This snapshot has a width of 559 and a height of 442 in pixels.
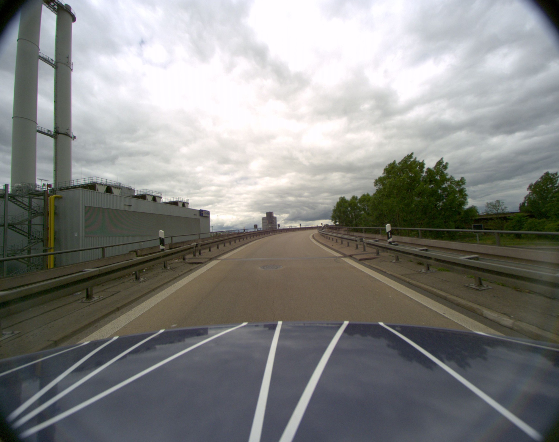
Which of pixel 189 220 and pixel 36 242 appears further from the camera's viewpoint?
pixel 189 220

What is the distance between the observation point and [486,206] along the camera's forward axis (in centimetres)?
5880

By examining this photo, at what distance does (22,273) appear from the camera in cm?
3331

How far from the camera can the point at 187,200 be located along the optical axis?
57.2m

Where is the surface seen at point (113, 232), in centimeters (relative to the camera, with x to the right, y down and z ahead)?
(-3015, 168, 3551)

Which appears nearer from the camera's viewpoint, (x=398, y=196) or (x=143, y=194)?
(x=398, y=196)

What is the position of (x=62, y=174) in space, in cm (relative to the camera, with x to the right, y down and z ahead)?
(-6184, -1378, 5575)

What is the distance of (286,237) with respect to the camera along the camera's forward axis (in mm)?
25775

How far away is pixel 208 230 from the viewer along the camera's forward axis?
211 ft

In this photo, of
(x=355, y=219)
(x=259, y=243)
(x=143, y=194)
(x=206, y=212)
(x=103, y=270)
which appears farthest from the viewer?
(x=206, y=212)

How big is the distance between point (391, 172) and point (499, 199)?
71.2 metres

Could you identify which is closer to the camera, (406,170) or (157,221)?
(406,170)

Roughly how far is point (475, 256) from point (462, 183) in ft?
30.1

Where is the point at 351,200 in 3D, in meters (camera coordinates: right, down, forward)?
(10.72, -3.47, 29.73)

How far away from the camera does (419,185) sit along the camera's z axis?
12.7 m

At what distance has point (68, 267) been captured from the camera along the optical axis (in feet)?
102

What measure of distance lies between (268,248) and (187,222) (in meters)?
48.5

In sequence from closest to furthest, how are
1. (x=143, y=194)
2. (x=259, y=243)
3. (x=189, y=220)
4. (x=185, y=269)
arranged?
(x=185, y=269)
(x=259, y=243)
(x=143, y=194)
(x=189, y=220)

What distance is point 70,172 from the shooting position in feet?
188

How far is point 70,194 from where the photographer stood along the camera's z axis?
3158 cm

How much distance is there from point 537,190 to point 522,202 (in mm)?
5265

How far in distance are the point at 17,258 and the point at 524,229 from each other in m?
102

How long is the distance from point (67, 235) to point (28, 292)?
40418 mm
